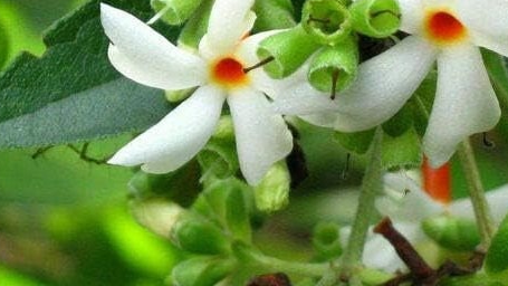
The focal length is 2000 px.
[request] Let me know the depth of the white flower at (446, 24).
1) 5 centimeters
2) 10 centimeters
3) 19 centimeters
4) 36 centimeters
[reply] 3
[request] Camera-to-white flower petal at (365, 89) range?
1) 19 centimeters
2) 37 centimeters
[reply] 1
[request] How far away does the flower cluster sit from the point where this was shot?
1) 13 centimeters
2) 19 centimeters
[reply] 2
[request] The green leaf at (78, 73) from the white flower at (446, 24), distance?
1) 4 centimeters
2) 6 centimeters
3) 3 centimeters
4) 10 centimeters
[reply] 1
[request] depth of the green leaf at (78, 73)
1) 43 centimeters
2) 190 centimeters
3) 91 centimeters
4) 21 centimeters
[reply] 4
[request] Camera distance of point (304, 67)?
1) 33 centimeters
2) 19 centimeters
3) 11 centimeters
4) 56 centimeters
[reply] 2
